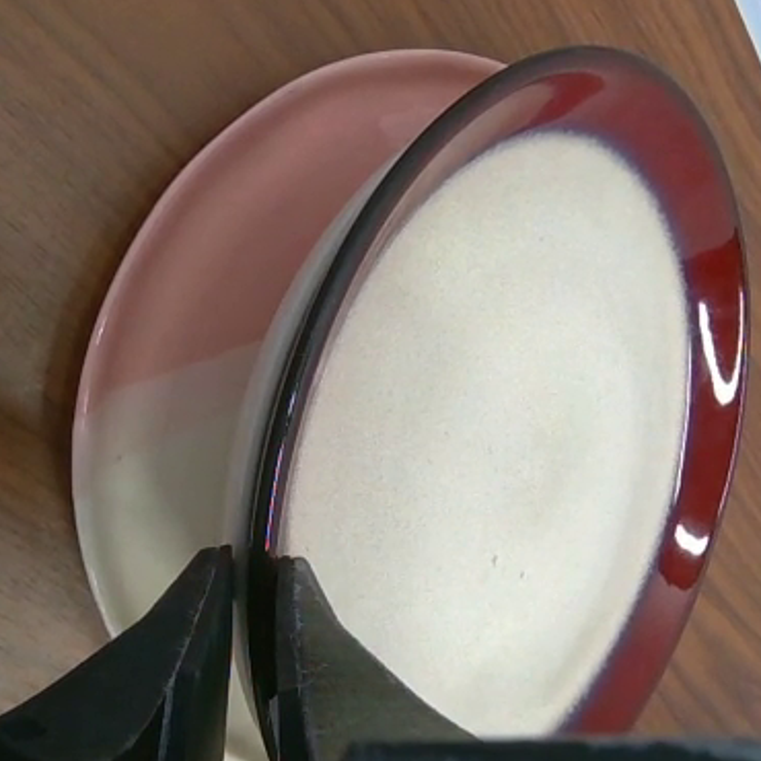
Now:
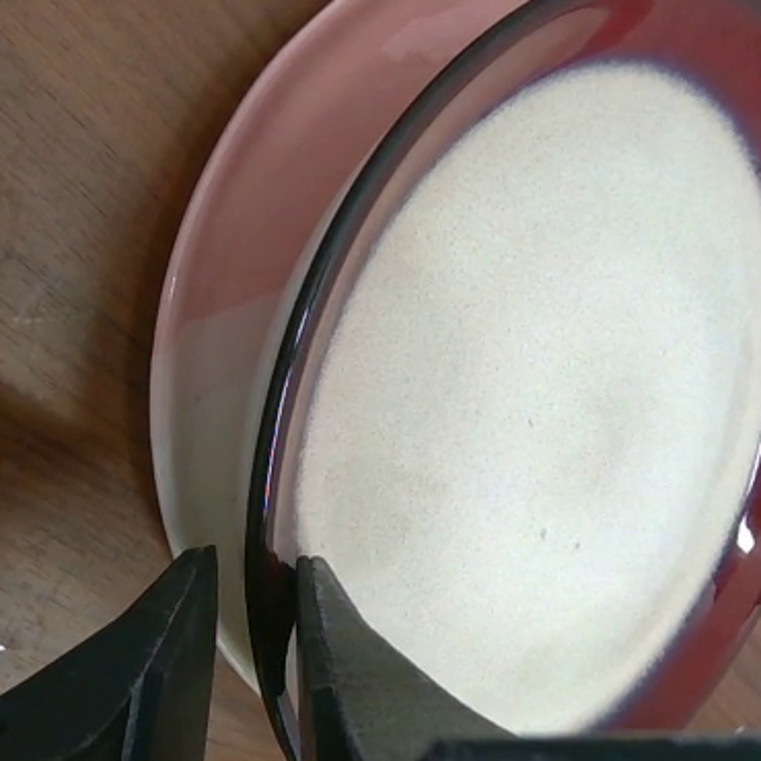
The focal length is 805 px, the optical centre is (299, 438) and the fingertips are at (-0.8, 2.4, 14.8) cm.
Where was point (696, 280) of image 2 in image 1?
[625, 337]
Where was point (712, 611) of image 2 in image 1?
[631, 649]
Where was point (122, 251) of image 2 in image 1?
[53, 336]
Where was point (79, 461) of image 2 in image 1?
[12, 516]
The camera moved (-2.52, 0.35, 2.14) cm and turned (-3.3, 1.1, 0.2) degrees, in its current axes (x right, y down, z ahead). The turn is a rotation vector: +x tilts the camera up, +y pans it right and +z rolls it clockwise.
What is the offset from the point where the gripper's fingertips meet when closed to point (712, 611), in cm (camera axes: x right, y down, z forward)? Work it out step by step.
Same point in image 1: (631, 649)
Lens distortion: small
With the camera's turn undone = (631, 649) rotated by (3.3, -1.1, -0.2) degrees = (609, 598)
Disparity in x = 609 - 712 = -103 px
Pixels from centre = 609 - 299 = 310 px
Depth = (focal length * move right - pixels from centre * move ahead) / disparity = (805 * (-2.52) - 310 * 2.14) / (-103) = (-2028.6 - 663.4) / (-103) = -2692 / (-103) = 26.1 cm
Right of the camera: about 13.6 cm
Down from the camera: about 5.7 cm
From the fingertips = (right, down, depth) - fingertips = (13.6, 5.7, 26.1) - (-0.8, 2.4, 14.8) = (14.4, 3.3, 11.3) cm
Is that point where the fingertips would close? no
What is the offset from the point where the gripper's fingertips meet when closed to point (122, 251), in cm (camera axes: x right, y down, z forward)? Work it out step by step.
Same point in image 1: (53, 336)
Lens distortion: small
With the camera's turn undone = (53, 336) rotated by (3.3, -1.1, -0.2) degrees = (33, 289)
Disparity in x = 33 - 122 = -89 px
Pixels from centre = 33 - 299 = -266 px
Depth = (focal length * move right - pixels from centre * move ahead) / disparity = (805 * (-2.52) - (-266) * 2.14) / (-89) = (-2028.6 - (-569.24)) / (-89) = -1459.36 / (-89) = 16.4 cm
Right of the camera = (x - centre x) * depth / focal length = (122 - 299) * 16.4 / 805 = -3.6 cm
Down from the camera = (y - centre y) * depth / focal length = (251 - 438) * 16.4 / 805 = -3.8 cm
From the fingertips = (right, down, depth) - fingertips = (-3.6, -3.8, 16.4) - (-0.8, 2.4, 14.8) = (-2.8, -6.2, 1.6) cm
Is that point where the fingertips would close? no
